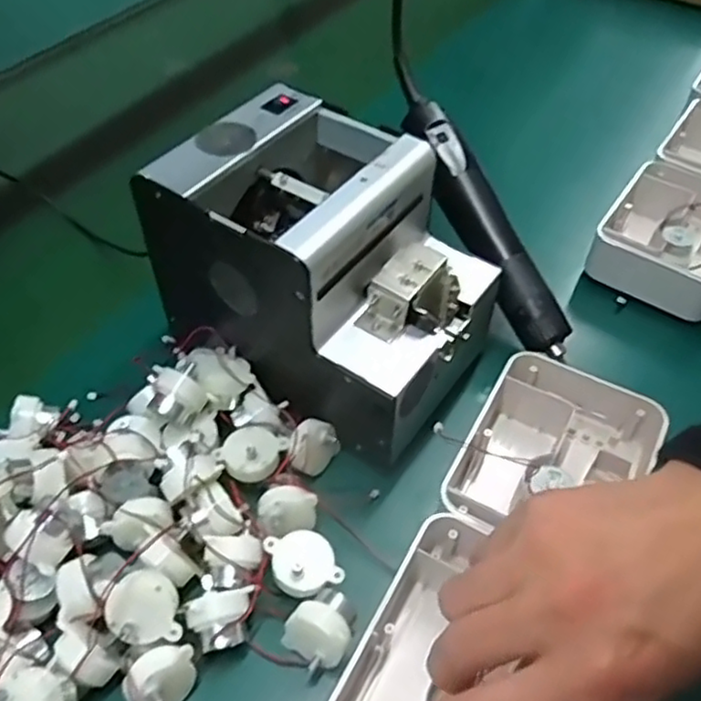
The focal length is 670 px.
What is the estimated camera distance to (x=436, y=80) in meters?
1.00

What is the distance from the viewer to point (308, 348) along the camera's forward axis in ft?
1.21

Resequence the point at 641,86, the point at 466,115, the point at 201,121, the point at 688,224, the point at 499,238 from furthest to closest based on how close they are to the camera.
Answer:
the point at 466,115
the point at 641,86
the point at 201,121
the point at 688,224
the point at 499,238

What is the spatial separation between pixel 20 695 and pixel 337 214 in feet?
0.87

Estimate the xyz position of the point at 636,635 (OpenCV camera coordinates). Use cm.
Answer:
(9.8, 9.8, 23.1)

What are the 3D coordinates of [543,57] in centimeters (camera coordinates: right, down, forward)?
(26.9, -40.8, 93.7)

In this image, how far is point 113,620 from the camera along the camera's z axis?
0.32 meters

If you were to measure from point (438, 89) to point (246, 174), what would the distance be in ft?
2.33

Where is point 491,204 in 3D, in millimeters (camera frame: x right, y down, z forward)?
(99, -102, 469)

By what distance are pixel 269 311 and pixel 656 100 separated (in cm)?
78.6

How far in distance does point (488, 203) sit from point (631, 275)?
0.406ft

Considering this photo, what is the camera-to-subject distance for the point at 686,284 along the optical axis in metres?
0.47

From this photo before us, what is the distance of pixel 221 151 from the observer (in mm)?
378

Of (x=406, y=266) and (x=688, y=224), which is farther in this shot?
(x=688, y=224)

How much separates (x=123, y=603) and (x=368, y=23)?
2.184 feet

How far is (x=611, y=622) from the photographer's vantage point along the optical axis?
0.760 feet

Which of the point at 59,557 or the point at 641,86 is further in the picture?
the point at 641,86

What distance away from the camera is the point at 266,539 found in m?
0.36

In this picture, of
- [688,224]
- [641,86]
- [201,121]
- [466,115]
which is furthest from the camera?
[466,115]

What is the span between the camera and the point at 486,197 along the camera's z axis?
46.8cm

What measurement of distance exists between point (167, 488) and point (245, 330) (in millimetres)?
101

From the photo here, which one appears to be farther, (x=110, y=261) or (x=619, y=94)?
(x=619, y=94)

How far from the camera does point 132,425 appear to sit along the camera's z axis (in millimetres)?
392
